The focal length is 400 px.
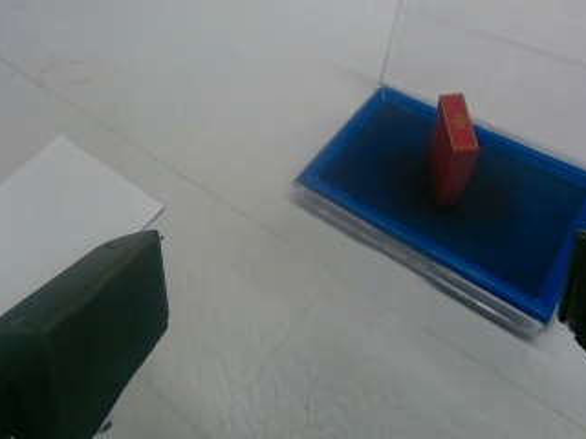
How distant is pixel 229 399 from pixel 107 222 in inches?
4.91

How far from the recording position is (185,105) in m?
0.28

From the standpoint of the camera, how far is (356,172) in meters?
0.21

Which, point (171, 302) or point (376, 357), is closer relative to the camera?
point (376, 357)

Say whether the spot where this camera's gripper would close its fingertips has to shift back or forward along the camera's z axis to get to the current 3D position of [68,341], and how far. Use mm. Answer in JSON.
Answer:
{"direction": "back", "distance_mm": 50}

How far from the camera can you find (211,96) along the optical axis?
0.906ft

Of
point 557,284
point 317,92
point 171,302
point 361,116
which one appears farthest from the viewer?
point 317,92

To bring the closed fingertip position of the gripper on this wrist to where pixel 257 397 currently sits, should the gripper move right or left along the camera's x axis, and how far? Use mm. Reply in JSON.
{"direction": "left", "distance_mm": 33}

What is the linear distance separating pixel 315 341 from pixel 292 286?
29 millimetres

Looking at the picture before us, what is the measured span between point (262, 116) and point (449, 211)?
0.14m

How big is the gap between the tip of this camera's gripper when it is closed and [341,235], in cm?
9.5

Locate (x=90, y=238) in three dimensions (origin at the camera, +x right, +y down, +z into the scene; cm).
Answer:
(-11.2, 1.1, 23.0)

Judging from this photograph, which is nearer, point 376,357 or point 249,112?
point 376,357

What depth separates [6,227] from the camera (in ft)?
0.80

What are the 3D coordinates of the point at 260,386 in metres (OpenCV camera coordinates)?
(-0.014, 0.073, 0.175)

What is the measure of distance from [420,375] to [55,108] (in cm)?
29.5

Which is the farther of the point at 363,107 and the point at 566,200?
the point at 363,107

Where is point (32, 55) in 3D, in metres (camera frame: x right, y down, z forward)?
(-0.207, -0.131, 0.332)

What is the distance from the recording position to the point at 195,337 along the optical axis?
0.19m

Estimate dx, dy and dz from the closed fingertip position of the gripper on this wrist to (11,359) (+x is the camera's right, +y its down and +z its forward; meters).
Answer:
(-0.056, 0.011, -0.054)

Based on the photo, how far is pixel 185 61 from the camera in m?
0.30

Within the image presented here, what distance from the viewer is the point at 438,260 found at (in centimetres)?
17.5

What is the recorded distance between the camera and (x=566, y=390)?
0.15 meters

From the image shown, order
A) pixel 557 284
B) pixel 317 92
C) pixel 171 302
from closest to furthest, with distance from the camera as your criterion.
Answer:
pixel 557 284
pixel 171 302
pixel 317 92

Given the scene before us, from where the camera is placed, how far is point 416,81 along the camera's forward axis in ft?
0.84

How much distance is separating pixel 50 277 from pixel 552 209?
10.14 inches

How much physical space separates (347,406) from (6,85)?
13.20 inches
